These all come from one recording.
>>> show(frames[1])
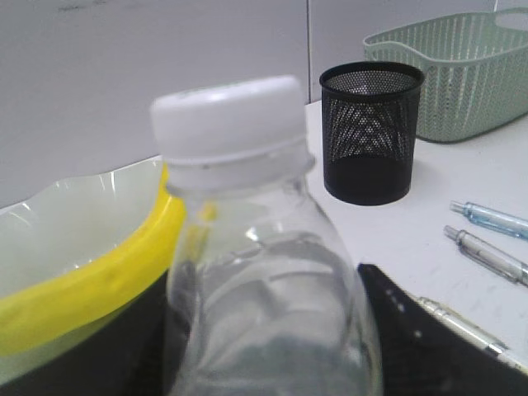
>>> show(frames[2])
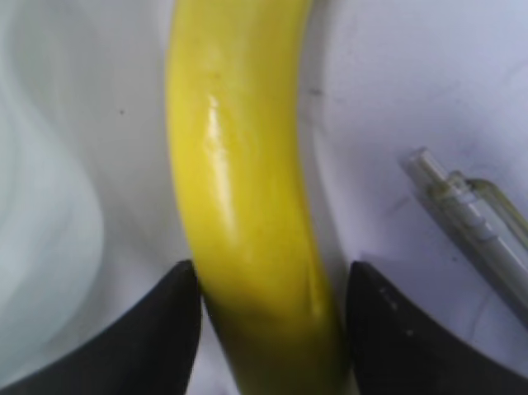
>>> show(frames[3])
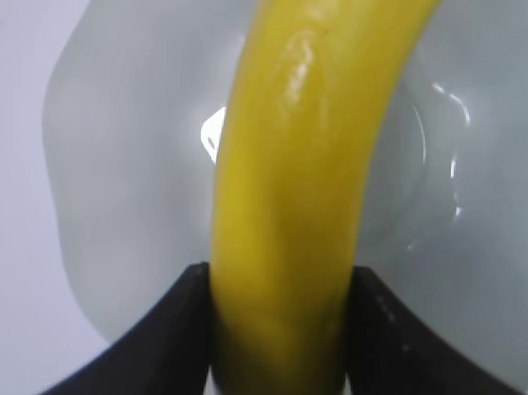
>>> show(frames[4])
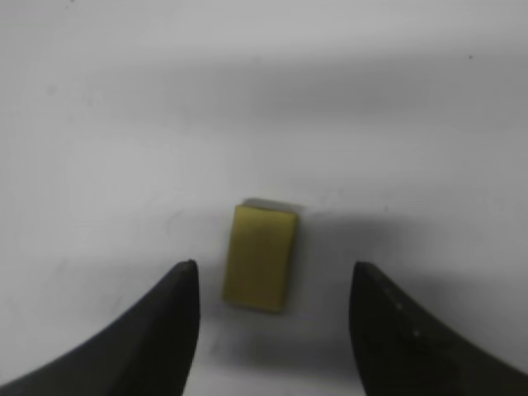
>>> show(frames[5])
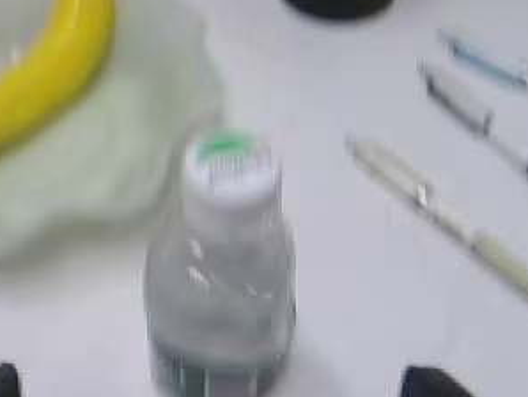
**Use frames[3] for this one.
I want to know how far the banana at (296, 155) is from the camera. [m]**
0.088

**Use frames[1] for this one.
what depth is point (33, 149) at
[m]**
0.402

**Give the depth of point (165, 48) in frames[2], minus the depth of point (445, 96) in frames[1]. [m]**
-0.260

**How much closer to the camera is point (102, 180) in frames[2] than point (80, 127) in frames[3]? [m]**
0.055

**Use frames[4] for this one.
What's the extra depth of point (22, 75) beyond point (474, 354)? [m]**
0.085

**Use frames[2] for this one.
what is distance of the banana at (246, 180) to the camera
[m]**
0.099

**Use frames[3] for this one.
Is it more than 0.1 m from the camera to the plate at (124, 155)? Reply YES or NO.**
YES.

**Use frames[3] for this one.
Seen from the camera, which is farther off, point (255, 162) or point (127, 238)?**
point (127, 238)

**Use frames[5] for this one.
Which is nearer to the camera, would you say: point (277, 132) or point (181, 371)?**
point (181, 371)

